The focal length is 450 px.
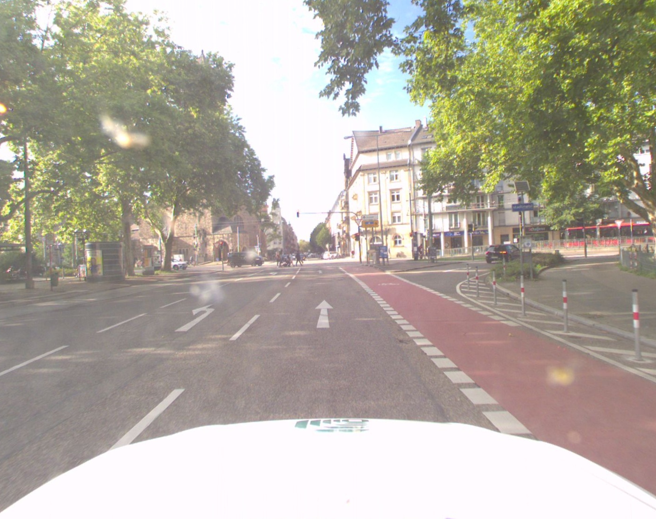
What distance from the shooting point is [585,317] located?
9250mm

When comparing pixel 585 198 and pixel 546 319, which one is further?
pixel 585 198

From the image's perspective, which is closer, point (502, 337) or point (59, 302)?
point (502, 337)

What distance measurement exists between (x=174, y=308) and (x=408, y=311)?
6.79 m

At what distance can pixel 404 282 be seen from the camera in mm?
20050

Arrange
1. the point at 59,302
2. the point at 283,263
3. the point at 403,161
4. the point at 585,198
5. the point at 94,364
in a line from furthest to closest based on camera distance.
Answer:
the point at 403,161, the point at 585,198, the point at 283,263, the point at 59,302, the point at 94,364

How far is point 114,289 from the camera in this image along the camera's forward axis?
27.4 m

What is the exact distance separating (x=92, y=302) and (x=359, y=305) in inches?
474

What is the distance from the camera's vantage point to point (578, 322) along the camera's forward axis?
910 centimetres

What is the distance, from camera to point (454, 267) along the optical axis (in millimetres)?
30000

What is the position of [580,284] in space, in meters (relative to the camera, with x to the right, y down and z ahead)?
(8.33, 0.80, 15.08)

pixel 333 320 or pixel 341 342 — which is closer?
pixel 341 342

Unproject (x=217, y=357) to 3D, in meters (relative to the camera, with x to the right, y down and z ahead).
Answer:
(-1.61, 1.39, 6.64)

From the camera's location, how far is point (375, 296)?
48.5ft

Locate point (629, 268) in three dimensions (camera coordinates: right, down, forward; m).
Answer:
(13.13, 0.37, 19.88)

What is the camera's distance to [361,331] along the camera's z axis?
8718 mm

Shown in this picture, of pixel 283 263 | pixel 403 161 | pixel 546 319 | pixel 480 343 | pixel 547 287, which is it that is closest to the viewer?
pixel 480 343

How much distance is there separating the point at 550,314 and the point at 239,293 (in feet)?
36.3

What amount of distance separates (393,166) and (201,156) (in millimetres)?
49014

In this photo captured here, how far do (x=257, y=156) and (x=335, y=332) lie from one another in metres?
39.7

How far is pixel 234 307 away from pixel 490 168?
21017mm

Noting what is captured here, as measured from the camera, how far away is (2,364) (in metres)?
6.68

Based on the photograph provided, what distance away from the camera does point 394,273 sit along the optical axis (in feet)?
89.5
